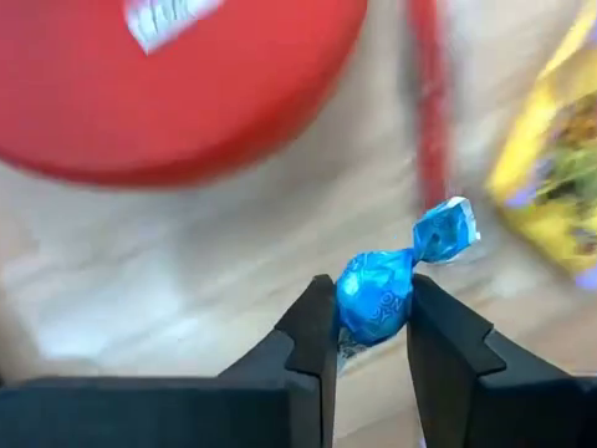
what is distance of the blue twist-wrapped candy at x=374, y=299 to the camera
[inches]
3.3 in
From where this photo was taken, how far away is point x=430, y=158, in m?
0.133 m
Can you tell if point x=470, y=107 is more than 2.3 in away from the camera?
Yes
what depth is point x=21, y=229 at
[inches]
5.6 in
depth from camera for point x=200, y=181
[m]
0.137 m
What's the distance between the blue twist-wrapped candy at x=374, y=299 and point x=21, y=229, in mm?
123 mm
